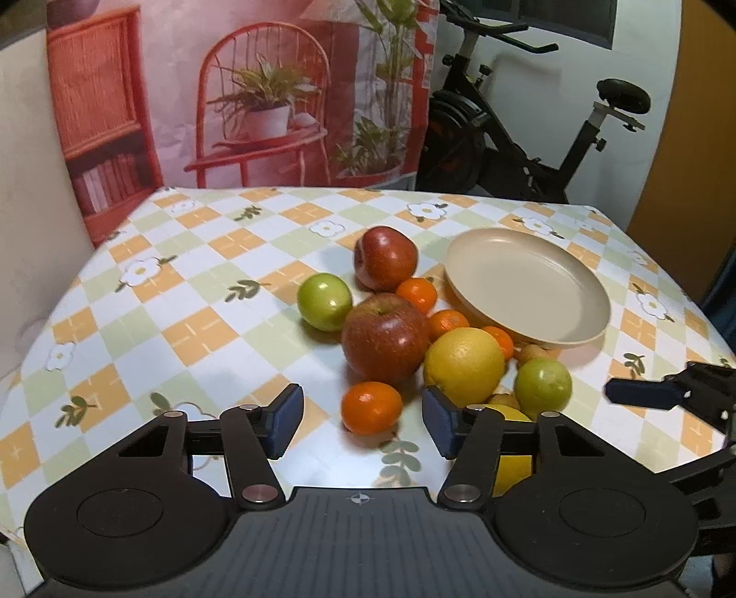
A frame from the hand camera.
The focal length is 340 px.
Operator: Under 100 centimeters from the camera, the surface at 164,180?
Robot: yes
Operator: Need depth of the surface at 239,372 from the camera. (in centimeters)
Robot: around 25.8 centimeters
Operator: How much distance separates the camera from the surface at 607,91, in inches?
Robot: around 27.5 inches
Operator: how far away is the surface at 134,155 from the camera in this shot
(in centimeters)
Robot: around 58.9 centimeters
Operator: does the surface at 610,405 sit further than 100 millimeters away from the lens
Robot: yes
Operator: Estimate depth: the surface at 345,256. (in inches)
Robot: around 15.1 inches
